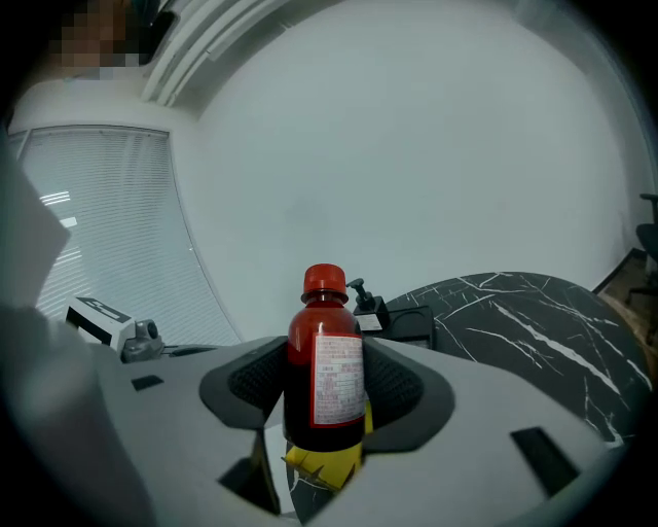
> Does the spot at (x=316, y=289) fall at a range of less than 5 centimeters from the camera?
No.
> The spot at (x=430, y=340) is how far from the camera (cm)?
26.6 centimeters.
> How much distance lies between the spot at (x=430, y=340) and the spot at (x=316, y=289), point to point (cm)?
30.3 centimeters.
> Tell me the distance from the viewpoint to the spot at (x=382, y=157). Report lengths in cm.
57.8 centimeters.
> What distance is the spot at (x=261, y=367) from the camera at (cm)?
7.2 centimeters.
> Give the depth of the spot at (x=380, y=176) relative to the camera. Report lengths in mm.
603 millimeters.
